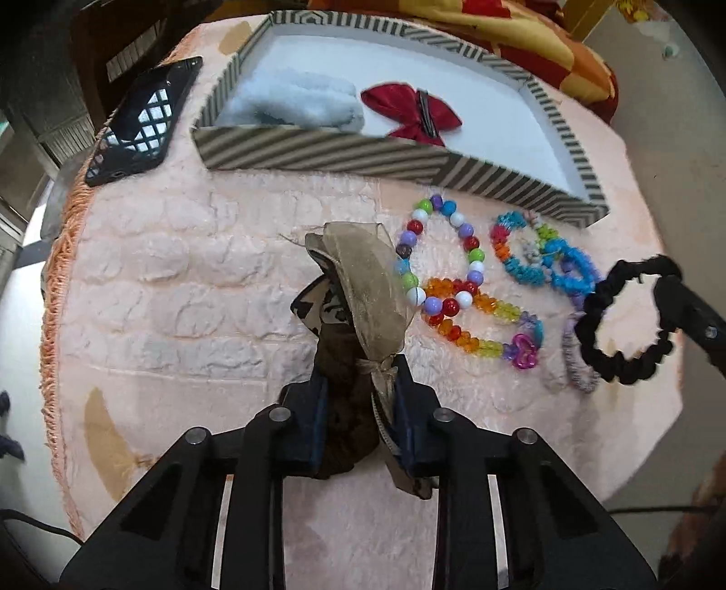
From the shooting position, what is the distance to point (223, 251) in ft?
0.43

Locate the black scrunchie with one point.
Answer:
(625, 317)

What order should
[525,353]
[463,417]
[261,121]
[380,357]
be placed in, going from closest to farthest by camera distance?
[463,417], [380,357], [261,121], [525,353]

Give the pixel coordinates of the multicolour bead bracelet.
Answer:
(435,253)

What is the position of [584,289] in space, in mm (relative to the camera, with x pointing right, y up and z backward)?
(181, 6, -171)

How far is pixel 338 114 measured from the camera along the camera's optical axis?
13.9 centimetres

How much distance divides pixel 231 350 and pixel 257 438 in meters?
0.07

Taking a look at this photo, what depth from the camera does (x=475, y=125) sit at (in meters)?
0.20

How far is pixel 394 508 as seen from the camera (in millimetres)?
114

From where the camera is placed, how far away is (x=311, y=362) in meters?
0.13

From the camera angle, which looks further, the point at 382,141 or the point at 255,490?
the point at 382,141

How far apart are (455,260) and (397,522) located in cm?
15.3

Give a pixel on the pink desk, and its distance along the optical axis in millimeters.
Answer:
[181,295], 122 millimeters

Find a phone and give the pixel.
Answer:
[140, 122]

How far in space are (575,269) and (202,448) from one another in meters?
0.26

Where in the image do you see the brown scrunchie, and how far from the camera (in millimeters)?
(346,386), 103 millimeters

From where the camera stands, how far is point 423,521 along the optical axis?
0.11 meters

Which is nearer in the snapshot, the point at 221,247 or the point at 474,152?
the point at 221,247

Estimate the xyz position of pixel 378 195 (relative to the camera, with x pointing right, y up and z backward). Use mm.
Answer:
(11, 60, -158)

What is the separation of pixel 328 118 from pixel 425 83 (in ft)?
0.48

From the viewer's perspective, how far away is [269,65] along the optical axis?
0.18 meters

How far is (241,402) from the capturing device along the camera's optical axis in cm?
11.7
